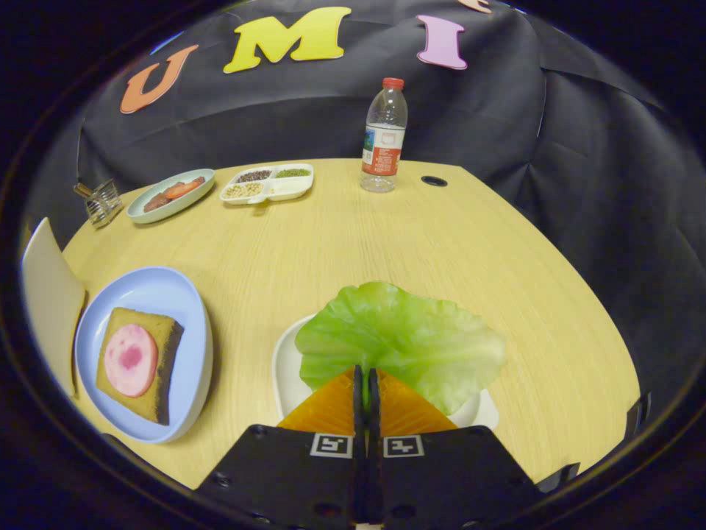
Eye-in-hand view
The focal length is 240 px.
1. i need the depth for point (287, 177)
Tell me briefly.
Relative to the camera, point (287, 177) sits at a depth of 42.6 cm.
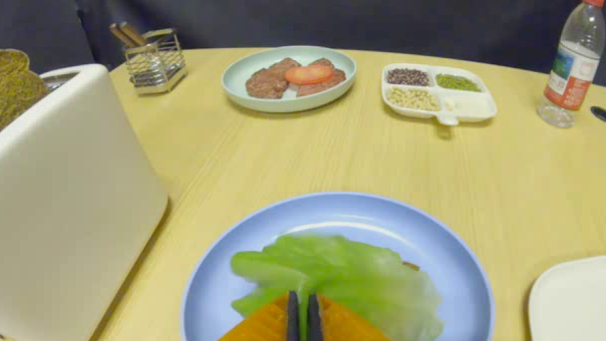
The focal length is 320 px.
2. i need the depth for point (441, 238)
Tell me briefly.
Relative to the camera, point (441, 238) sits at a depth of 21.7 cm.
